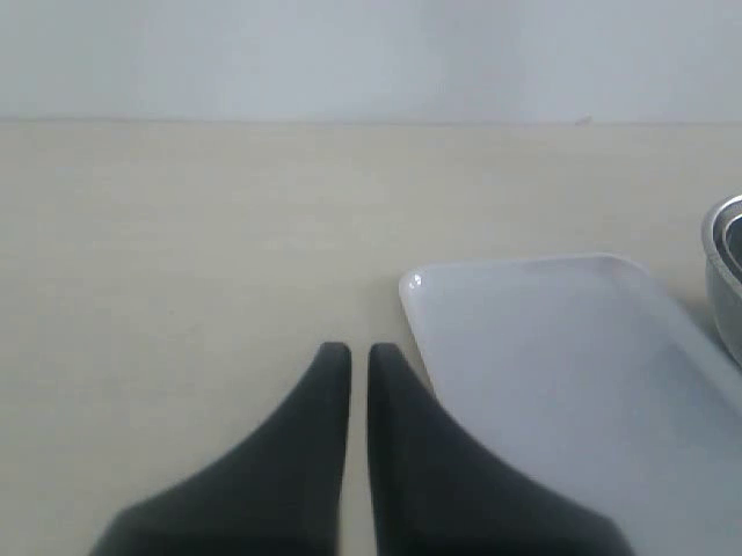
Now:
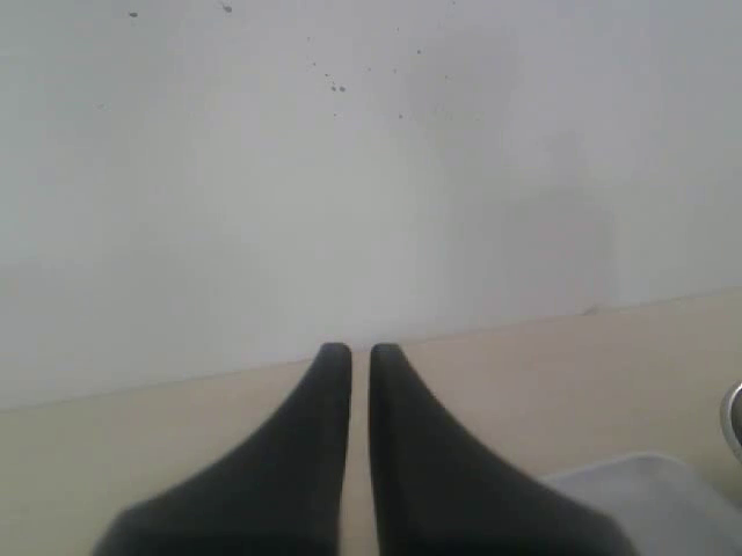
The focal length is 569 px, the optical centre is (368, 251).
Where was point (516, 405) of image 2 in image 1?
[490, 198]
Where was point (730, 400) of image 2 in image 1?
[716, 213]
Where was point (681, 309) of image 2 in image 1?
[674, 134]
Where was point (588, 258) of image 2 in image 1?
[600, 62]
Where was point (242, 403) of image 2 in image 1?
[208, 153]
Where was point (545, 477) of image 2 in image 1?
[507, 263]
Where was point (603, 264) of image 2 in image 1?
[613, 71]
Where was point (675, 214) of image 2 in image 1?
[705, 28]
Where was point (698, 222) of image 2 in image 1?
[724, 42]
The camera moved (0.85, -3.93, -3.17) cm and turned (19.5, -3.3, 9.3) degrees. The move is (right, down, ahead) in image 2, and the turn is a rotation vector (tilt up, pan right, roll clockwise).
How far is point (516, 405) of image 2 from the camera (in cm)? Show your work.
Match in image 1: (490, 198)
Lens distortion: small
Without the rotation = (490, 198) rotated by (-19.5, 3.3, -9.3) degrees = (533, 372)
Shift in y = 372 - 405 = -33 px
Pixels from centre = 372 - 251 = 121 px
Depth = (focal length * move down - pixels from centre * move ahead) / shift = (569 * (-3.93) - 121 * (-3.17)) / (-33) = (-2236.17 - (-383.57)) / (-33) = -1852.6 / (-33) = 56.1 cm
